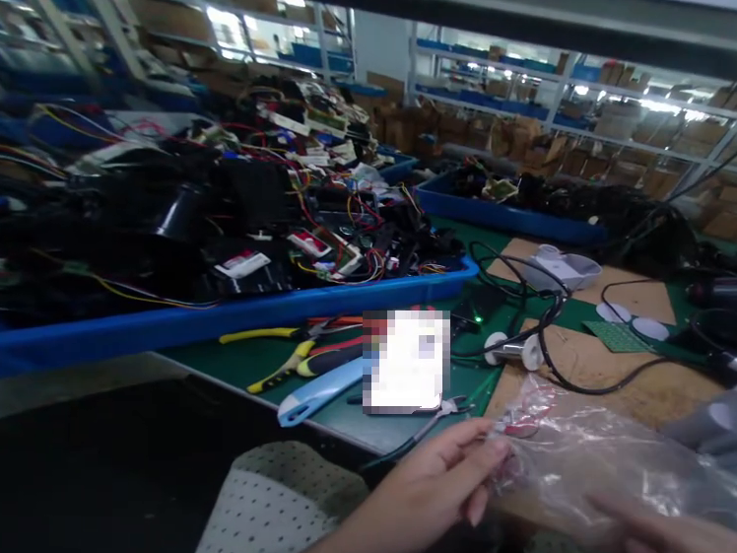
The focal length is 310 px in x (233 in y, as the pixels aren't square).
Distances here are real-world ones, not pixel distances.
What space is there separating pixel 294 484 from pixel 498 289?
1.666 ft

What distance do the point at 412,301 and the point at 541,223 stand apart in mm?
493

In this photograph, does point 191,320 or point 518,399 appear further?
point 191,320

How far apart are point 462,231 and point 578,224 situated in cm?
29.4

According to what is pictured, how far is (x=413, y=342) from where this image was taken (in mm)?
380

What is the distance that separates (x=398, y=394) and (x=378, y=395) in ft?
0.07

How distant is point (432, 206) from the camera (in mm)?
808

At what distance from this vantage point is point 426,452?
20.5 cm

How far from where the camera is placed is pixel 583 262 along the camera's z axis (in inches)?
20.52

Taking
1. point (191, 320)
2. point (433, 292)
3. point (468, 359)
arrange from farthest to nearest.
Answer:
point (433, 292) → point (191, 320) → point (468, 359)

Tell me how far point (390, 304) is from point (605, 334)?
0.34 metres

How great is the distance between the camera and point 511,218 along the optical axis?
74.2 cm

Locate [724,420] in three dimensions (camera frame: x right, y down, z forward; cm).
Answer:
(30.0, 16.5, 16.1)

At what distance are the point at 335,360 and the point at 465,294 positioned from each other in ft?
0.79

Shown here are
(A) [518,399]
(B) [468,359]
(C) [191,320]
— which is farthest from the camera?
(C) [191,320]

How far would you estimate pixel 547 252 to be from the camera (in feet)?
1.64

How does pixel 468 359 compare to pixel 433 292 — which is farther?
pixel 433 292

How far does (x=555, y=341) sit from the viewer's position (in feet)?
1.22

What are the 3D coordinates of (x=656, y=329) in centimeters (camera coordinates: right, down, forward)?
(48.5, 11.4, 39.5)

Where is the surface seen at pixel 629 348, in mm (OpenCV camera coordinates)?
(367, 134, 340)

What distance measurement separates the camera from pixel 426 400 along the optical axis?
31.2 centimetres

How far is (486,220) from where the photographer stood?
763 mm
